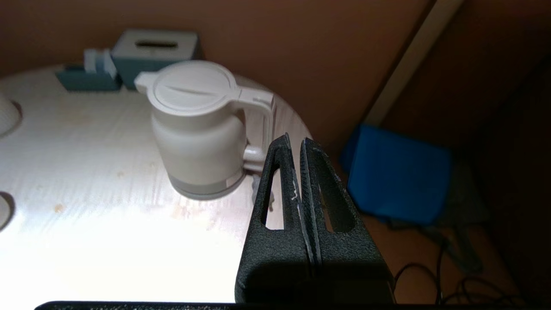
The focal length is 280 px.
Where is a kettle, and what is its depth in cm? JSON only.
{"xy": [198, 98], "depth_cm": 35.7}
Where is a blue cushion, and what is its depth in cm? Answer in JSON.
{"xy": [400, 167], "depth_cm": 78.1}
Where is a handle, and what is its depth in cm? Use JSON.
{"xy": [255, 99], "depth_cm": 34.6}
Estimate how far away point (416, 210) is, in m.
0.771
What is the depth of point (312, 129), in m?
0.937
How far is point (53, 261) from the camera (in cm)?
39.7
